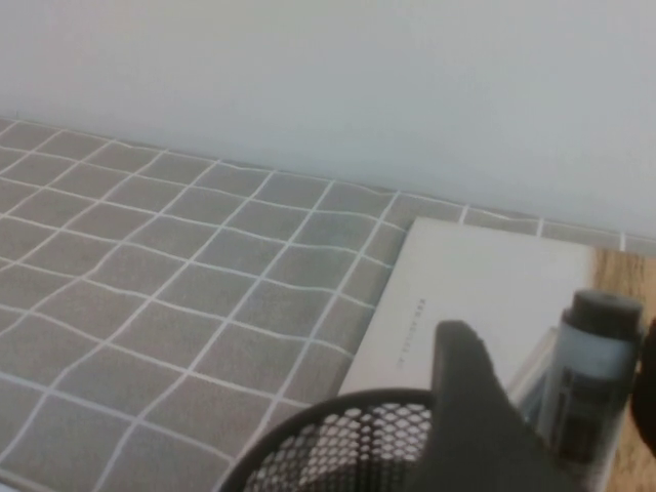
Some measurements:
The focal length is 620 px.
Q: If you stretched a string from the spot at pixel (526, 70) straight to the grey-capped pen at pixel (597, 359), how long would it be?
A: The distance is about 28.9 cm.
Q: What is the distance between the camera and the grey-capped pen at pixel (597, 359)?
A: Close to 12.1 cm.
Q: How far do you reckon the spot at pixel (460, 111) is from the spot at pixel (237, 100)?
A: About 16.5 cm apart.
